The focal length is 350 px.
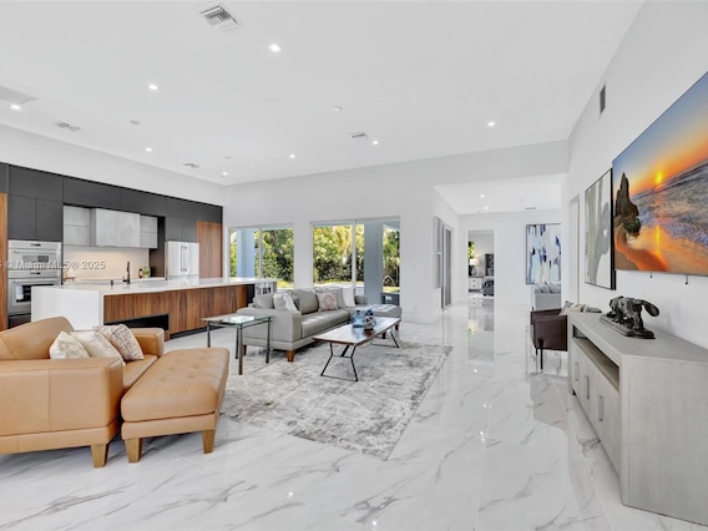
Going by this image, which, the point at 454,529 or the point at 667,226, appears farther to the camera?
the point at 667,226

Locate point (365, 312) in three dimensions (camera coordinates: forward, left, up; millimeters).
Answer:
(4518, -147, -608)

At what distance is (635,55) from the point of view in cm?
307

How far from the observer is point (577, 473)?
212cm

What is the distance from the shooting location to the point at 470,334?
6.05 m

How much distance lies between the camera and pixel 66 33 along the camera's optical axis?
10.2ft

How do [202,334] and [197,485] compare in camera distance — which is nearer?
[197,485]

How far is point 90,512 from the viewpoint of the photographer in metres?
1.71

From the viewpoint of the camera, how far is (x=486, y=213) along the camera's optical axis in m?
10.9

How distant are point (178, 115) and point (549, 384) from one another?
579 centimetres

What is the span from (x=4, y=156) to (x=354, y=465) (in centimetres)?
688

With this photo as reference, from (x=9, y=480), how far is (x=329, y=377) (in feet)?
8.15

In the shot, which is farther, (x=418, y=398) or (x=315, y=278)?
(x=315, y=278)

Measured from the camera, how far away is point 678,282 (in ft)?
7.45

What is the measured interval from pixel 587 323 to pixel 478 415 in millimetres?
1122

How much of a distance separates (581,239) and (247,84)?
486 cm

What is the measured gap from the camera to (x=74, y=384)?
77.8 inches

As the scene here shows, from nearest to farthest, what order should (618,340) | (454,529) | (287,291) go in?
1. (454,529)
2. (618,340)
3. (287,291)

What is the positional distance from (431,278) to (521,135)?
2982 mm

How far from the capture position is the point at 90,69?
3720 mm

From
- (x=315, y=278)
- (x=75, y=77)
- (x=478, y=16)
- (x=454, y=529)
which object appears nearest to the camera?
(x=454, y=529)

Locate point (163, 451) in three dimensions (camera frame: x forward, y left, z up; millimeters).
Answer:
(2281, 1271, -1244)

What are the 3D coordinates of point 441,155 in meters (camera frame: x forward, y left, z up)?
(6.95, -1.73, 2.19)
